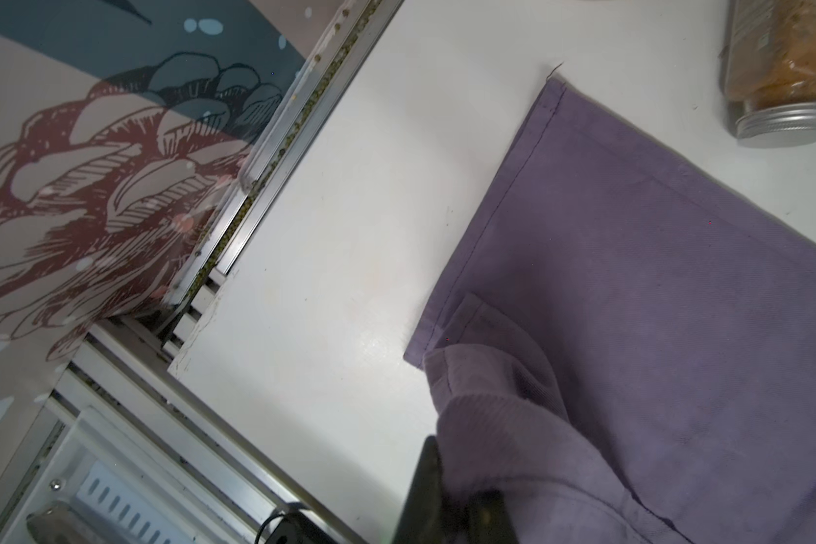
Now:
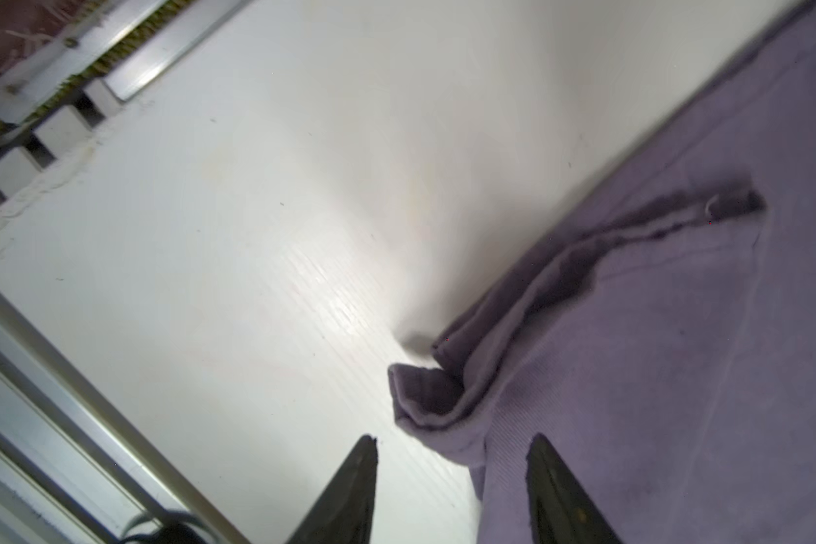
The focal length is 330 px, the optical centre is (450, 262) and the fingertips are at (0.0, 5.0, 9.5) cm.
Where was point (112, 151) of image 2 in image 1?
[226, 301]
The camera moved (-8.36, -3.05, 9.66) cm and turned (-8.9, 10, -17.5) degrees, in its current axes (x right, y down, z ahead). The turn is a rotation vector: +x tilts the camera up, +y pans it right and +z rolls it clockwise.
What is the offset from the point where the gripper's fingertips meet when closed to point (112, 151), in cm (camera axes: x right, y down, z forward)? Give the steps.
Match in image 1: (226, 301)
Lens distortion: small
Without the rotation = (226, 301) rotated by (8.9, -10, 17.5) degrees = (134, 162)
Parallax in x = 134 - 112 = 22 px
Pixels from centre = 134 - 450 = -316 px
Depth = (focal length * move right - pixels from centre * move ahead) / parallax = (330 * (-8.36) - (-316) * 9.66) / 22 = (-2758.8 - (-3052.56)) / 22 = 293.76 / 22 = 13.4 cm
Right of the camera ≈ -13.8 cm
Down from the camera ≈ -4.3 cm
Offset = (right, down, depth) - fingertips = (-13.8, -4.3, 13.4) - (0.0, 5.0, 9.5) = (-13.8, -9.3, 3.9) cm
Between the fingers? no
